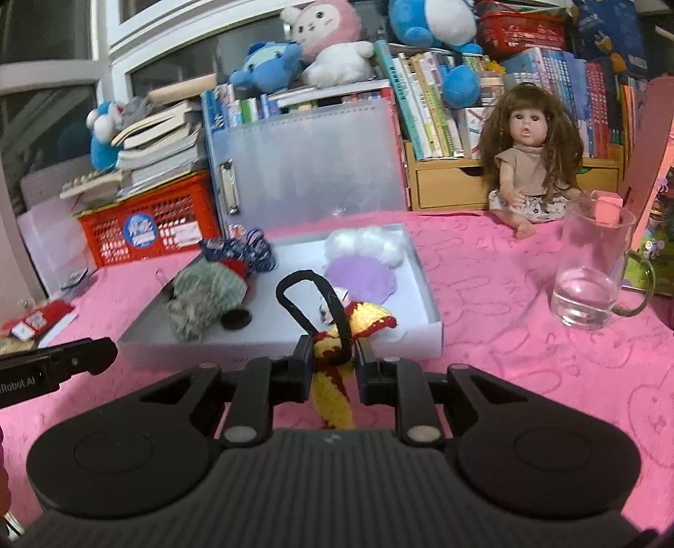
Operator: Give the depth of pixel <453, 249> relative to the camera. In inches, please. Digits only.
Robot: 15.4
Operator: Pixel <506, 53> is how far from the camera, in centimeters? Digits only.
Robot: 46.6
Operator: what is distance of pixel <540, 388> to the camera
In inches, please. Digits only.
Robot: 6.9
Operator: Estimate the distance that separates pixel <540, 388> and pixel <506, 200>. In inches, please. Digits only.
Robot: 12.7
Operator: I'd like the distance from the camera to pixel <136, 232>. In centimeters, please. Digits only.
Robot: 58.7
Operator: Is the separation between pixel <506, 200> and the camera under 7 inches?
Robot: Nope.
